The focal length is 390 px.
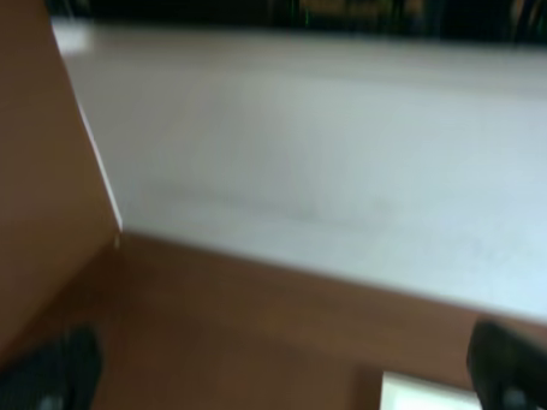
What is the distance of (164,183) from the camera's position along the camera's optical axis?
71.4 centimetres

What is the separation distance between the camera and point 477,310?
61.9 cm

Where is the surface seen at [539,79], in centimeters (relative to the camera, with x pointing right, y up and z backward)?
(29.3, 13.8, -41.5)

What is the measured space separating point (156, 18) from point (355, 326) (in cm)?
57.2

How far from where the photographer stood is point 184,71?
56.6cm

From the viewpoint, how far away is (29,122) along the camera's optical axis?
591 mm

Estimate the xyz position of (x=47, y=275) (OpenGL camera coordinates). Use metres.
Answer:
(-0.383, -0.121, -0.673)

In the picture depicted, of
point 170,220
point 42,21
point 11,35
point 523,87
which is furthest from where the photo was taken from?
point 170,220

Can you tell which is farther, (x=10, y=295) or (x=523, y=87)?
(x=10, y=295)

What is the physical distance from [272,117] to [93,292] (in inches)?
17.45

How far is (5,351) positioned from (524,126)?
791mm

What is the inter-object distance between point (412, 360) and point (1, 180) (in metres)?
0.645

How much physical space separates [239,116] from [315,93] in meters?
0.123

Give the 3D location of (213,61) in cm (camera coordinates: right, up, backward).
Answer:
(-8.2, 19.8, -54.2)

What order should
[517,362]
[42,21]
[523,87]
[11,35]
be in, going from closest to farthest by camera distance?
[517,362], [523,87], [11,35], [42,21]

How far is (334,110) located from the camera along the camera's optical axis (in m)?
0.519

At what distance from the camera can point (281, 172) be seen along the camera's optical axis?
609 millimetres

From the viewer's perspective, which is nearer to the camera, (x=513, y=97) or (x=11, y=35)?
(x=513, y=97)

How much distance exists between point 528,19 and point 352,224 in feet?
1.141

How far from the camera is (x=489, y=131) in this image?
1.522 feet

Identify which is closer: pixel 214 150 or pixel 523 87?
pixel 523 87

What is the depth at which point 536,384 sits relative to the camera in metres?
0.069

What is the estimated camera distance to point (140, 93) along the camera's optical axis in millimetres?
617
